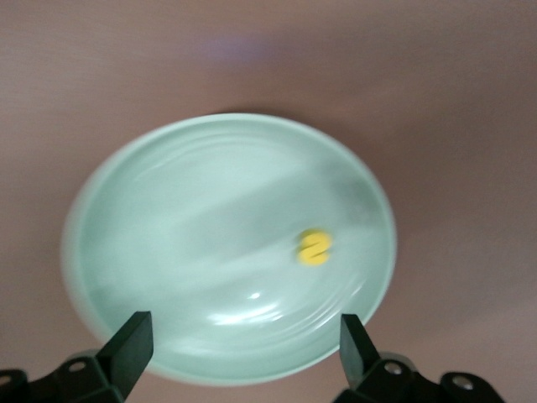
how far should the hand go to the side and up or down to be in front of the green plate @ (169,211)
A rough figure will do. left: 5 centimetres, up: 5 centimetres
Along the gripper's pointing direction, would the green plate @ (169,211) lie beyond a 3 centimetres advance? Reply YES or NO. YES
